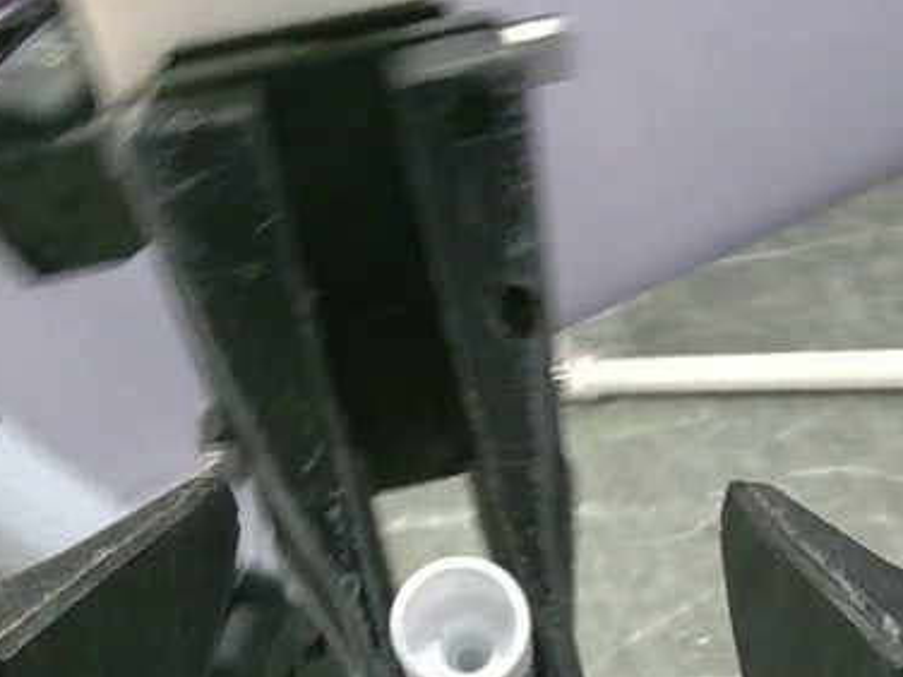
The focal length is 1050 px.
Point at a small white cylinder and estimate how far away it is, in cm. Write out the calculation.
Position in the image: (462, 606)
Edge pixels: (403, 669), (530, 665)
Size in pixels = sqrt((530 - 403)**2 + (669 - 665)**2) = 127 px
Physical size ~ 1.8 cm
Depth = focal length * physical size / size in pixels = 1050 * 1.8 / 127 = 14.9 cm
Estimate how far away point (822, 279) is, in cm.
77.5
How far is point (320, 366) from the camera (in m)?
0.171
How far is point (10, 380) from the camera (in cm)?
80.2
